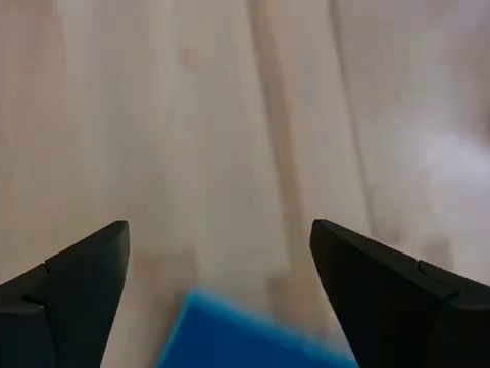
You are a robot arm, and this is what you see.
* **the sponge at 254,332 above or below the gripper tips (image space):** Below
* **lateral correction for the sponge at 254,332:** Right
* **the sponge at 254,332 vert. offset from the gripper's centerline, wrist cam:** 67 mm down
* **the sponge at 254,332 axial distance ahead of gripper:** 26 mm
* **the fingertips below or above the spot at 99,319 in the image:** Above
